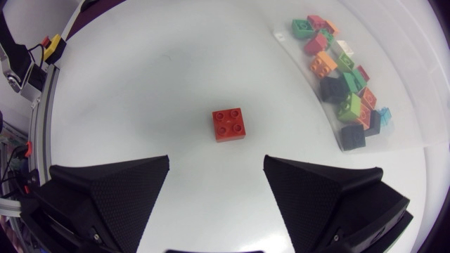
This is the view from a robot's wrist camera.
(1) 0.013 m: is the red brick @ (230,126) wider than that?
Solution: Yes.
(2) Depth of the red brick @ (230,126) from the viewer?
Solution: 6.6 in.
